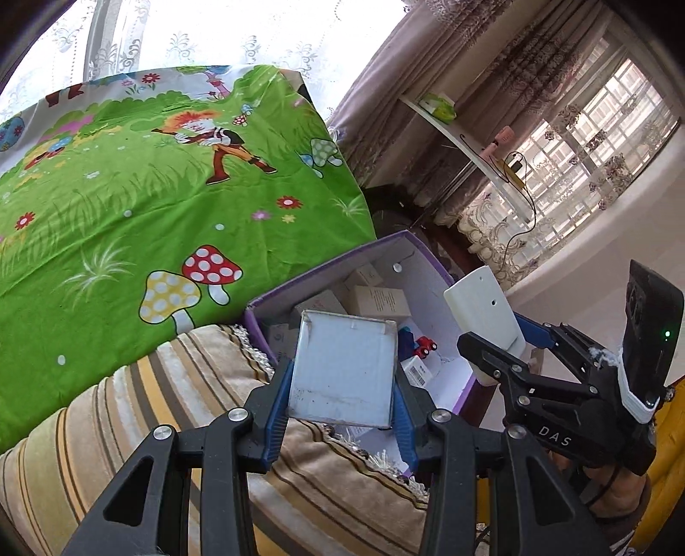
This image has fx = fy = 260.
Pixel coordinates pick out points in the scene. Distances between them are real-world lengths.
Prompt: How far do you reckon the spot at column 163, row 387 is from the spot at column 191, row 133?
Response: about 413 mm

Prompt: Depth to the spot at column 169, row 351, please.
Response: about 164 mm

Prompt: Could you estimate how far the spot at column 403, row 405 is from the camera?
Response: about 85 mm

